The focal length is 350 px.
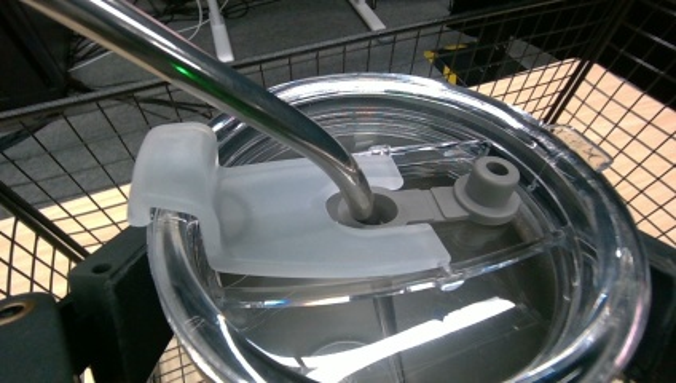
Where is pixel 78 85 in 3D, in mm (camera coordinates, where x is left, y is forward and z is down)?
(1049, 1389, -431)

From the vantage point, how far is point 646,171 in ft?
1.065

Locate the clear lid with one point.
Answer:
(557, 240)

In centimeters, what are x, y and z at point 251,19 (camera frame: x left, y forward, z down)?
(44.8, 177.8, -88.7)

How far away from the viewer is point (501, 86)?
40.2 centimetres

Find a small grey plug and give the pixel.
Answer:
[487, 187]

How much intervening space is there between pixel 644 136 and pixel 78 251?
1.619ft

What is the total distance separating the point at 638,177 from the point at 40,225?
44.5cm

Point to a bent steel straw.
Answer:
[239, 88]

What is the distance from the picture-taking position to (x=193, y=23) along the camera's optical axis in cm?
174.4

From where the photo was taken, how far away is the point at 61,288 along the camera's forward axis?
25.2 cm

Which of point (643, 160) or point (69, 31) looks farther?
point (69, 31)

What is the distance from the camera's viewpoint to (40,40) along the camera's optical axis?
3.942 feet

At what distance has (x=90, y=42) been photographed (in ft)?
5.348

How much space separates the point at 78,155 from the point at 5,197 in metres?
1.281

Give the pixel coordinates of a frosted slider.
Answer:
(263, 222)

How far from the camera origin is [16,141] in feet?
3.911

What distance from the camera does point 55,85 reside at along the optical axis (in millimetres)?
1231

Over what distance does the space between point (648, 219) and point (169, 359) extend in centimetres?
38.3
